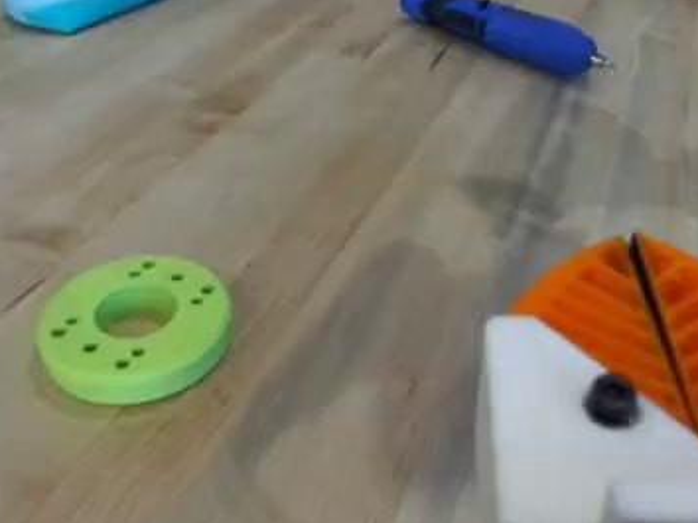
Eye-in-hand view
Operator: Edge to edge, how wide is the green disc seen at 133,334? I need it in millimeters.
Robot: Around 87 mm across.
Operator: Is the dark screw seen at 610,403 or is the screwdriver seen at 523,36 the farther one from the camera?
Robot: The screwdriver, it's more distant.
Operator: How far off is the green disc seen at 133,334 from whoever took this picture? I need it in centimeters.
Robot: 35.9 cm.
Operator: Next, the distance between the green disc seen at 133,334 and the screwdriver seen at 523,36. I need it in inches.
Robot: They're about 17.1 in apart.
